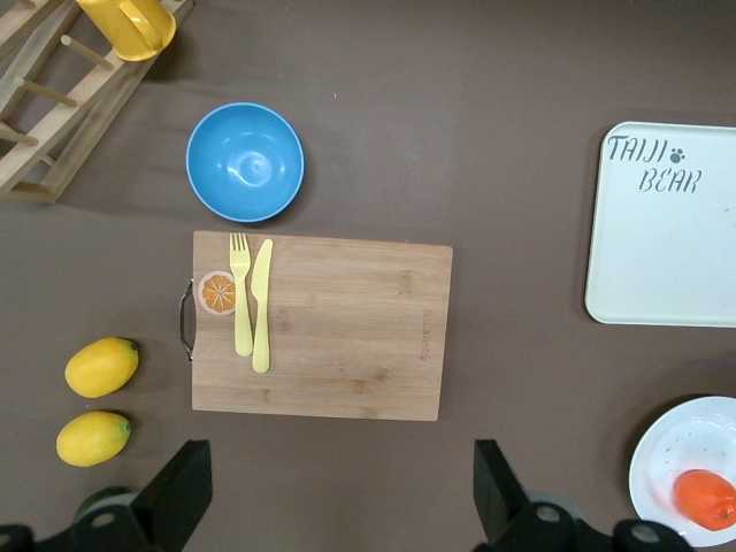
Operator check: the orange at (219, 282) left or right of TCP?
Answer: left
In the approach direction, what's the distance between the fingertips and the cutting board at (357, 305)? Use m.
Answer: 0.418
depth of the orange at (219, 282)
Use m.
Answer: 0.567
The orange at (219, 282) relative to the end effector axis, up/down, as seen from the wrist camera? Use m. Use signs: + is down.
Answer: -0.025
